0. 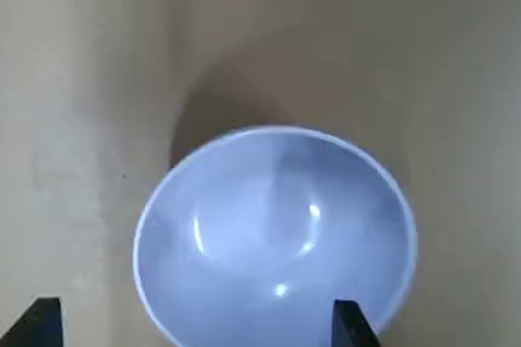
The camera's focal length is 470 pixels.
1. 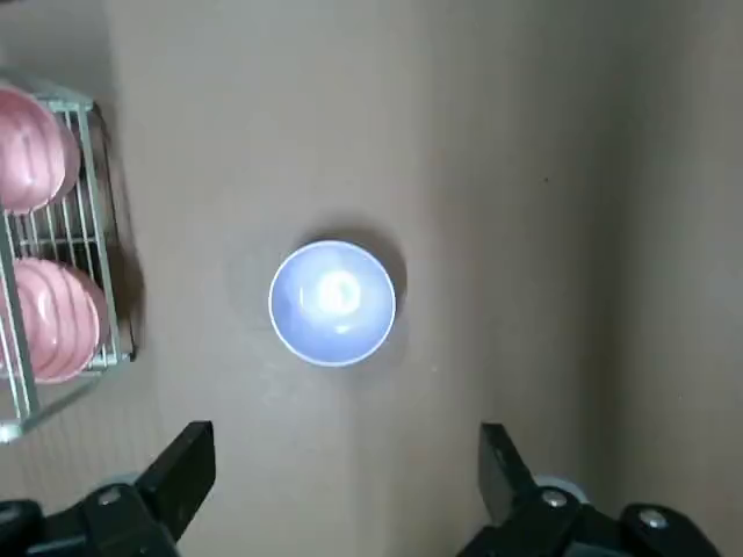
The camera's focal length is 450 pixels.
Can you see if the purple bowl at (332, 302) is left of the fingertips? yes
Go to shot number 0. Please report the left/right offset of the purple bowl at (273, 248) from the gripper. 0.035 m right
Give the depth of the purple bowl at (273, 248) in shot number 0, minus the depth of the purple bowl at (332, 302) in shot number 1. -0.244 m
